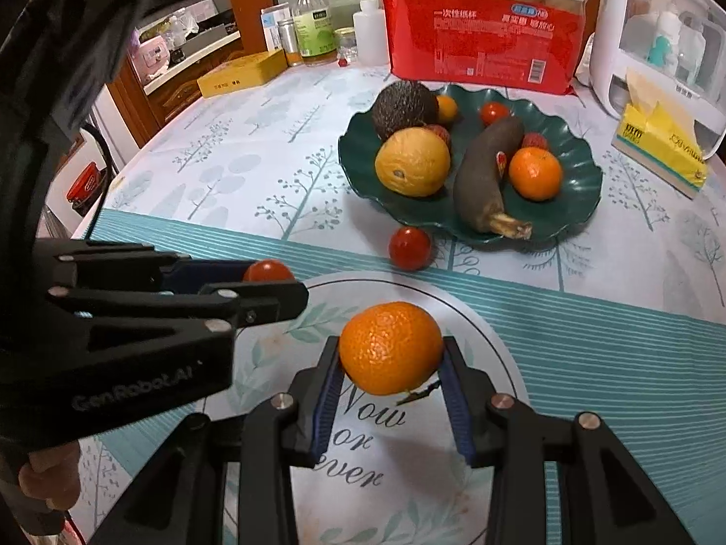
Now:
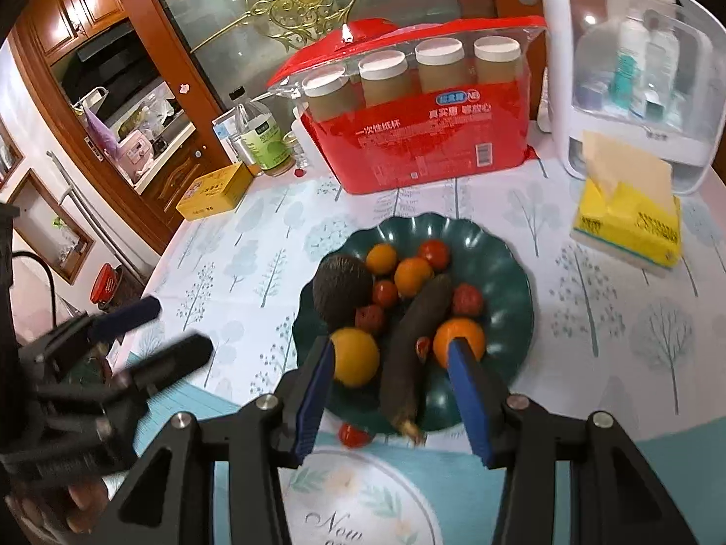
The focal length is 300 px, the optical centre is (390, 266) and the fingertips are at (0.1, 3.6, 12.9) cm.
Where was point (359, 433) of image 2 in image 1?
[423, 236]
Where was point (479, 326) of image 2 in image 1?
[555, 160]
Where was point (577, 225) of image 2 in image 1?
[620, 133]
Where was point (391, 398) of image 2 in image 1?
[473, 193]
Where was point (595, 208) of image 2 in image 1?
[637, 121]
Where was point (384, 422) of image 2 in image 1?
[457, 226]
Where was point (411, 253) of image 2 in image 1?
[471, 112]
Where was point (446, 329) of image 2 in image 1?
[524, 153]
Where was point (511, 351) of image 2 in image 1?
[586, 189]
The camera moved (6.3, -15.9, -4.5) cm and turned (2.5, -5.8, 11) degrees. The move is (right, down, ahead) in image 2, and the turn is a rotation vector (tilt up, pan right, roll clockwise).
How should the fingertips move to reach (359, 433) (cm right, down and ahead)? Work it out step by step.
Match in image 1: (423, 236)
Lens distortion: too large to triangulate
Depth by eye ≈ 23.0 cm
Right of the camera ≈ -2.7 cm
Down from the camera ≈ 14.5 cm
Offset = (right, down, depth) − fingertips = (-2.7, 14.5, 23.0) − (0.1, 3.6, 12.9) = (-2.8, 10.9, 10.1) cm
Between the fingers? no
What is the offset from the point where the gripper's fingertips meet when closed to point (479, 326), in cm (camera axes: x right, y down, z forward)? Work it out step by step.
Match in image 1: (555, 160)
Lens distortion: too large to triangulate
Depth by eye ≈ 24.7 cm
Right of the camera ≈ 7.6 cm
Down from the camera ≈ 5.2 cm
Offset = (right, down, depth) − fingertips = (7.6, 5.2, 24.7) − (0.1, 3.6, 12.9) = (7.5, 1.6, 11.8) cm
Between the fingers? no
